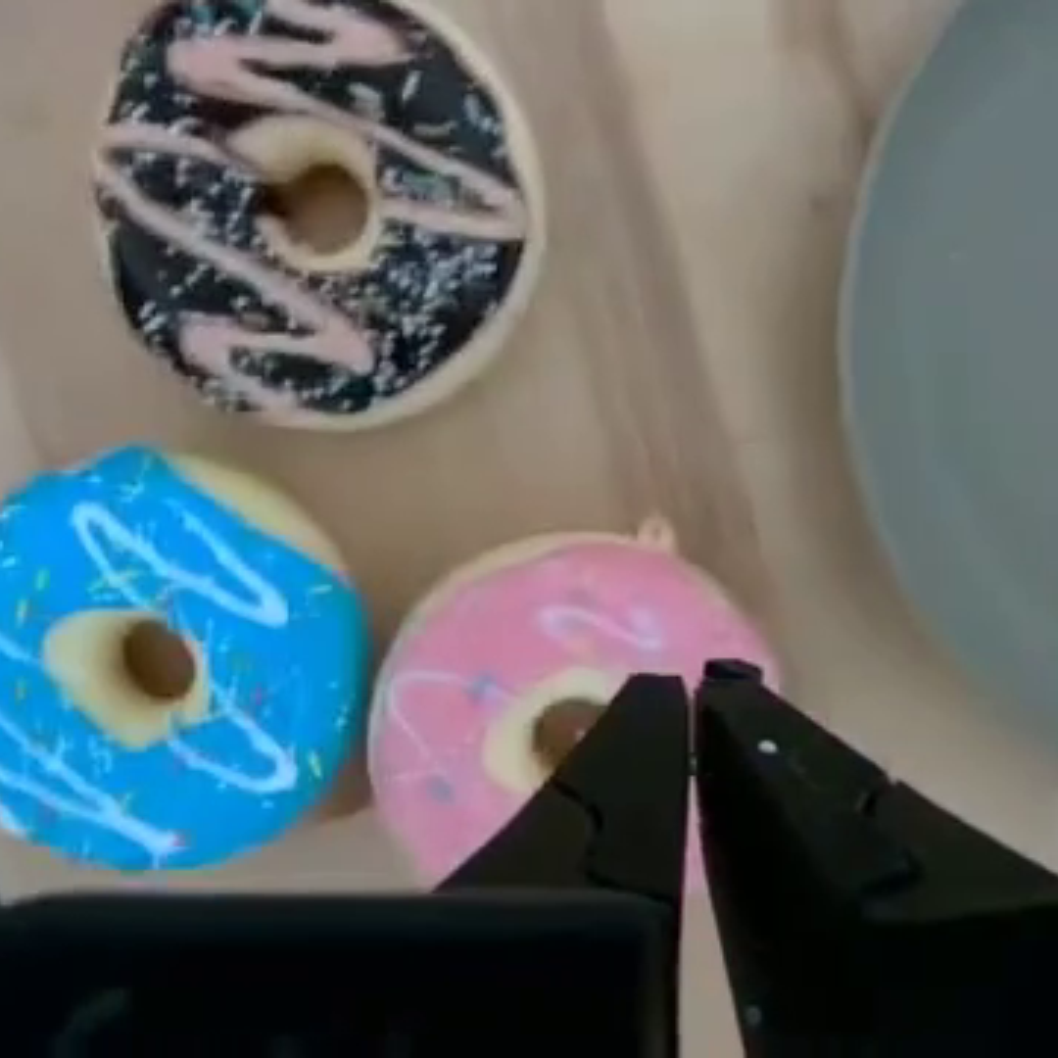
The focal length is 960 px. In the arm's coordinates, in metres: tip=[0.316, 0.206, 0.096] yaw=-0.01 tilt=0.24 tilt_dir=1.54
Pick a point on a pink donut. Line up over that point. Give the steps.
Pink donut: at (574, 612)
Where the gripper would land: (648, 585)
Gap right in the image ~ -0.014 m
Gap up in the image ~ -0.005 m
Image right, in the arm's axes = (cos(yaw), sin(yaw)) = (cos(-0.01), sin(-0.01)) = (1.000, -0.010)
Image up, in the arm's axes = (-sin(yaw), cos(yaw)) = (0.010, 1.000)
Move = gap right * image right + gap up * image up = -0.014 * (1.000, -0.010) + (-0.005) * (0.010, 1.000) = (-0.014, -0.005) m
Target = tip + move = (0.316, 0.206) + (-0.014, -0.005) = (0.302, 0.201) m
Length of the move = sqrt((-0.014)**2 + (-0.005)**2) = 0.015 m
Lined up already (within 0.02 m)? 0.015 < 0.02, so yes
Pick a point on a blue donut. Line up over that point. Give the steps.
Blue donut: at (116, 542)
Where the gripper would land: (648, 585)
Gap right in the image ~ -0.098 m
Gap up in the image ~ 0.009 m
Image right, in the arm's axes = (cos(yaw), sin(yaw)) = (cos(-0.01), sin(-0.01)) = (1.000, -0.010)
Image up, in the arm's axes = (-sin(yaw), cos(yaw)) = (0.010, 1.000)
Move = gap right * image right + gap up * image up = -0.098 * (1.000, -0.010) + 0.009 * (0.010, 1.000) = (-0.098, 0.010) m
Target = tip + move = (0.316, 0.206) + (-0.098, 0.010) = (0.218, 0.216) m
Length of the move = sqrt((-0.098)**2 + 0.010**2) = 0.099 m
Lined up already (within 0.02 m)? 0.099 >= 0.02, so no
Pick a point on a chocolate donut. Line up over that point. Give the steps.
Chocolate donut: at (318, 339)
Where the gripper would land: (648, 585)
Gap right in the image ~ -0.059 m
Gap up in the image ~ 0.045 m
Image right, in the arm's axes = (cos(yaw), sin(yaw)) = (cos(-0.01), sin(-0.01)) = (1.000, -0.010)
Image up, in the arm's axes = (-sin(yaw), cos(yaw)) = (0.010, 1.000)
Move = gap right * image right + gap up * image up = -0.059 * (1.000, -0.010) + 0.045 * (0.010, 1.000) = (-0.059, 0.046) m
Target = tip + move = (0.316, 0.206) + (-0.059, 0.046) = (0.257, 0.252) m
Length of the move = sqrt((-0.059)**2 + 0.046**2) = 0.075 m
Lined up already (within 0.02 m)? 0.075 >= 0.02, so no
